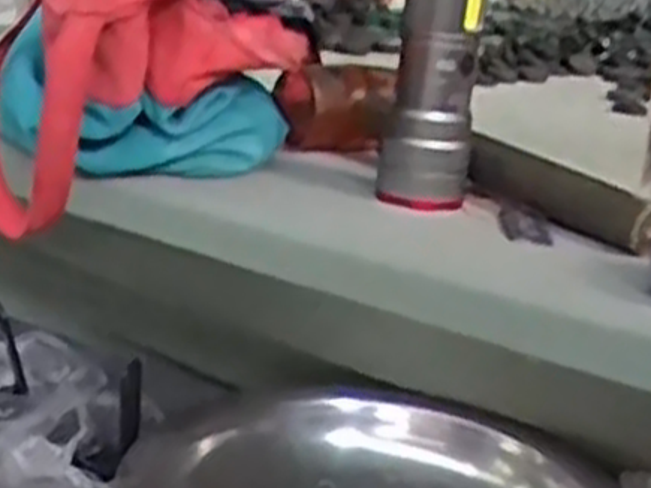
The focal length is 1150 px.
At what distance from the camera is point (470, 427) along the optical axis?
679mm

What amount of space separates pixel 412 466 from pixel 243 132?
0.698ft

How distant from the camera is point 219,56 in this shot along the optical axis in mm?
591

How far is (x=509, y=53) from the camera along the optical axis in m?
1.197

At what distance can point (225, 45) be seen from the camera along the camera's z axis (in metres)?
0.590

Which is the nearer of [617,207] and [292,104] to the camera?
[617,207]

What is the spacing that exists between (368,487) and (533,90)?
588mm

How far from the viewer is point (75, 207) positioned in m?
0.616

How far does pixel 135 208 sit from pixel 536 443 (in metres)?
0.263

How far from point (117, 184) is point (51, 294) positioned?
330mm

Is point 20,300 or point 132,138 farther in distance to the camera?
point 20,300

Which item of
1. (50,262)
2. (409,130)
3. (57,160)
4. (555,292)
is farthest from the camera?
(50,262)

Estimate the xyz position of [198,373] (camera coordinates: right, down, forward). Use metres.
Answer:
(-0.100, 0.102, 0.901)

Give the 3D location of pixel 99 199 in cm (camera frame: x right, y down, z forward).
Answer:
(-12.1, -2.4, 60.8)

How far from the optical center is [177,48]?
0.585 metres

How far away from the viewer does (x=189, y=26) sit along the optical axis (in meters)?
0.582

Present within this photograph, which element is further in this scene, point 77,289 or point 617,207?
point 77,289

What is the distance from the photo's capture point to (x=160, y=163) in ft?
2.028

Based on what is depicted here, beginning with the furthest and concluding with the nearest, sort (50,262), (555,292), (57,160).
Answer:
(50,262) → (57,160) → (555,292)

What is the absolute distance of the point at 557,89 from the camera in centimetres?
116.1

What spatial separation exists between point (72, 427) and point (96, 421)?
1.4 cm

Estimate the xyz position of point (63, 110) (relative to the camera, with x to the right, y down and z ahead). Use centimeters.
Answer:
(-12.8, -6.6, 55.7)

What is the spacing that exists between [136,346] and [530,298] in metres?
0.471
